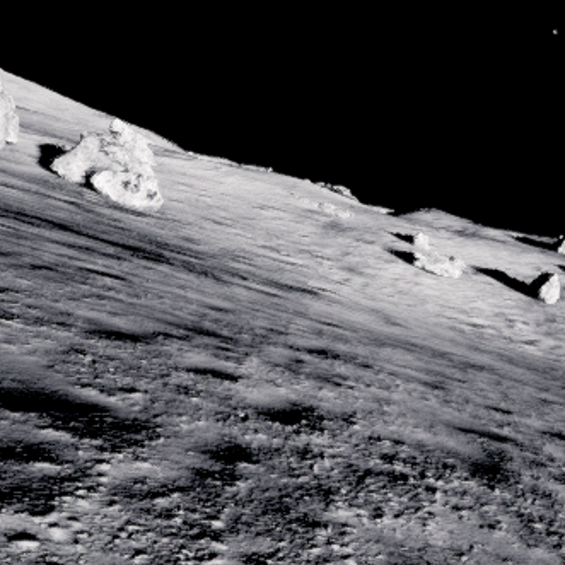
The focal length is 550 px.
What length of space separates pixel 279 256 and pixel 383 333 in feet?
43.5

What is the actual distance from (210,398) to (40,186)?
19.2 meters

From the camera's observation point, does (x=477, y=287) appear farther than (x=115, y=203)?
Yes

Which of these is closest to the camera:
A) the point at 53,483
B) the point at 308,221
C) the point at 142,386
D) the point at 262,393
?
the point at 53,483

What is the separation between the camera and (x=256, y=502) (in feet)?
10.4

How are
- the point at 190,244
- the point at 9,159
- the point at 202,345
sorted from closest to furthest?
1. the point at 202,345
2. the point at 190,244
3. the point at 9,159

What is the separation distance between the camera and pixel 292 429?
4.78 meters

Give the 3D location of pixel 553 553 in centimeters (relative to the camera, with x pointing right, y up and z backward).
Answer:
(199, -199, -389)

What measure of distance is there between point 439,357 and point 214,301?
21.5 ft

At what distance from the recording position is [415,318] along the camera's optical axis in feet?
85.1

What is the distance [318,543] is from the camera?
2941mm

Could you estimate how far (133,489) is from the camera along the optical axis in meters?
2.87

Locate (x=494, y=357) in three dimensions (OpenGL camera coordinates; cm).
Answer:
(785, -281, -1998)

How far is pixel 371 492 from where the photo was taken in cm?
392

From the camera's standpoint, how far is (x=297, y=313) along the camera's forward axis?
532 inches

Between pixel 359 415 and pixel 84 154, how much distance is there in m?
23.9

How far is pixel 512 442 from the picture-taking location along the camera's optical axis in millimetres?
7096

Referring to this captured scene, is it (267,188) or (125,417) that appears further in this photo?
(267,188)

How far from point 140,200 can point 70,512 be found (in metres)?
23.5

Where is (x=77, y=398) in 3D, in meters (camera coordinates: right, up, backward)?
(-1.44, -0.83, -3.86)

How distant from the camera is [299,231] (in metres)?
36.5

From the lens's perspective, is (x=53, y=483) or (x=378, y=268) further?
(x=378, y=268)

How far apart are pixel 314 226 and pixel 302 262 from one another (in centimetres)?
1032
